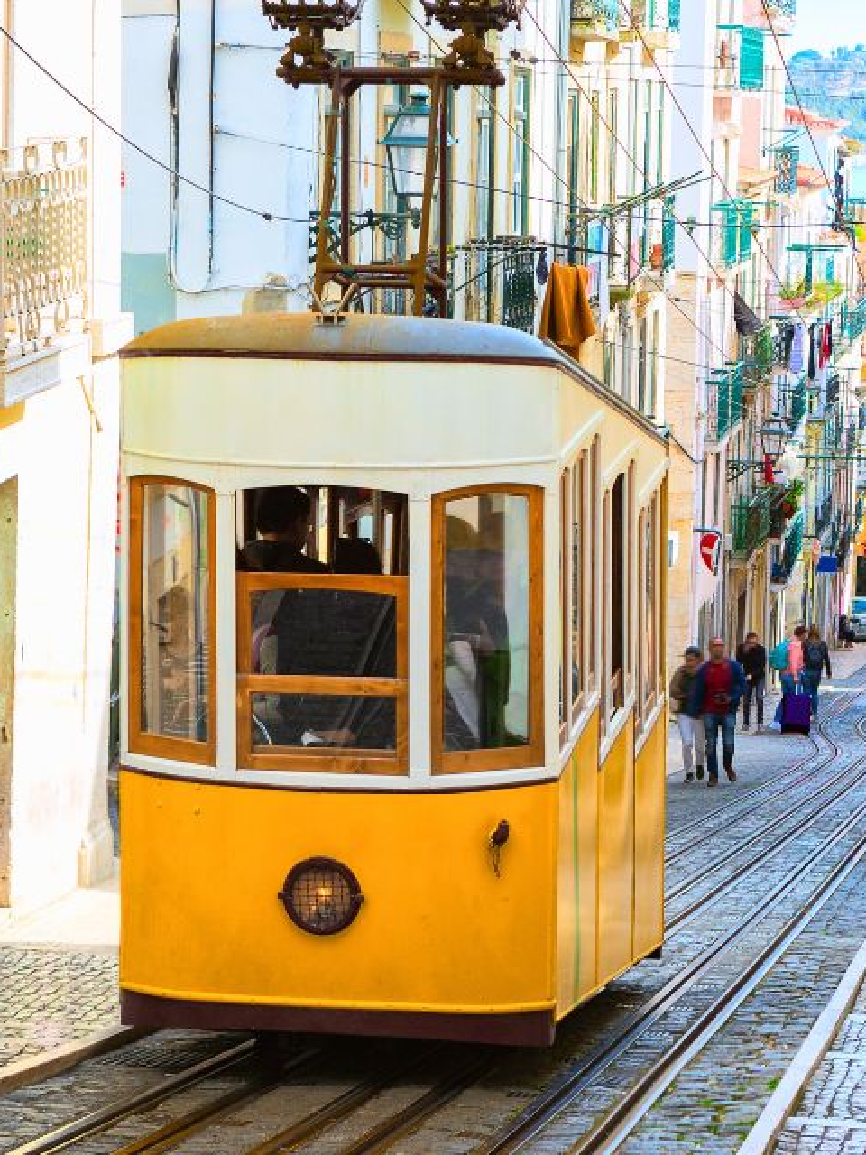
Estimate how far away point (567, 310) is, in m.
11.805
